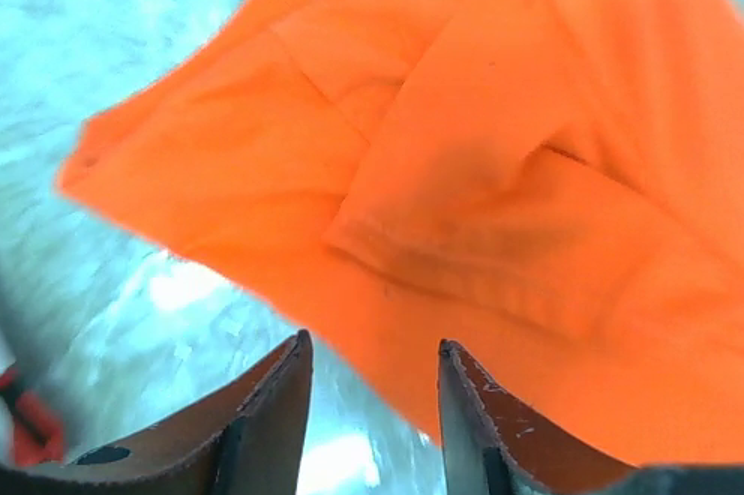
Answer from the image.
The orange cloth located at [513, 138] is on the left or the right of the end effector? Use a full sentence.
Horizontally, the orange cloth located at [513, 138] is offset from the gripper to the right.
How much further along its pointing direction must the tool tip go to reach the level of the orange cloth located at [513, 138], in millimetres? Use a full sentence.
The gripper's remaining advance to be level with the orange cloth located at [513, 138] is 97 millimetres.
